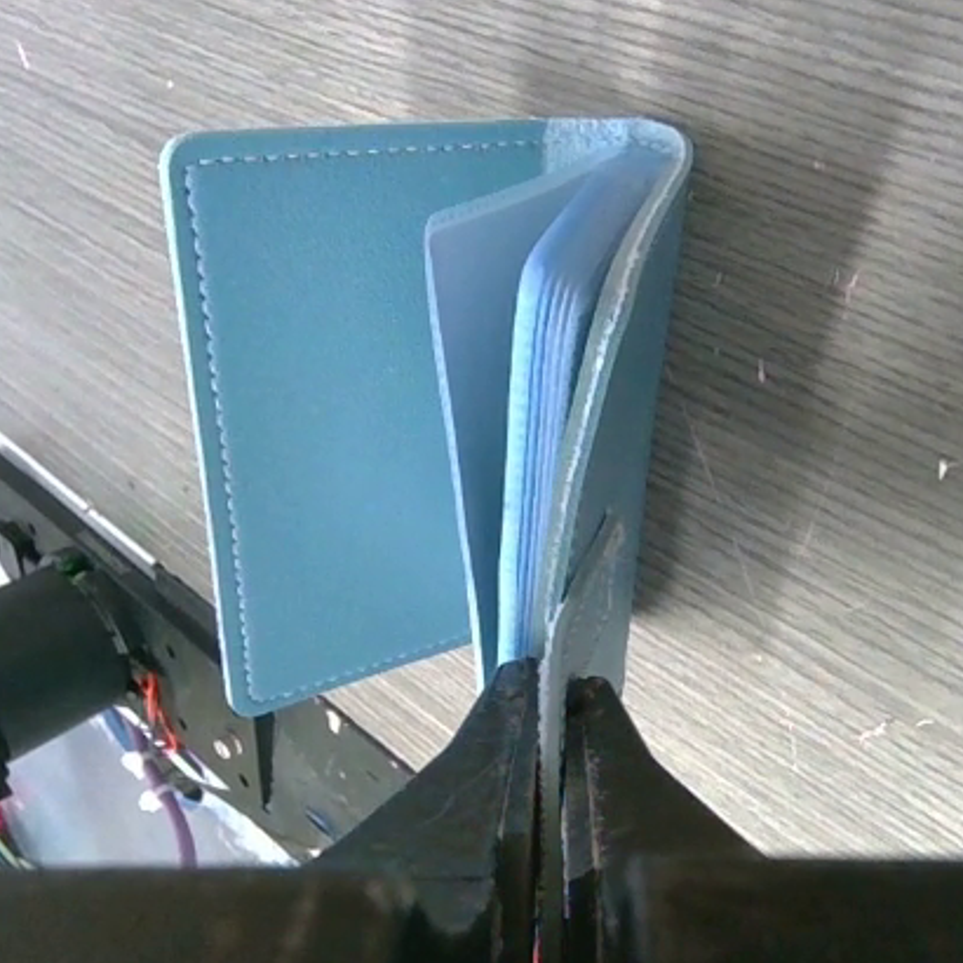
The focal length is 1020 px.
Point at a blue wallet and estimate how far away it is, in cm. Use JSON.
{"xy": [454, 344], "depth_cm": 13.2}
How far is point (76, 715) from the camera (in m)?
0.391
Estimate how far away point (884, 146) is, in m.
0.145
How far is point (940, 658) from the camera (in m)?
0.176
